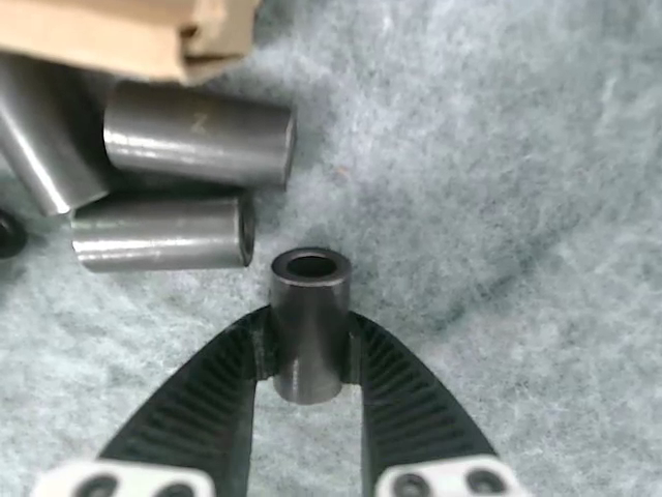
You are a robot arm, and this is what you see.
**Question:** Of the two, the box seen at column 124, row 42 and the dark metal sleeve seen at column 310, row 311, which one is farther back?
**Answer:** the dark metal sleeve

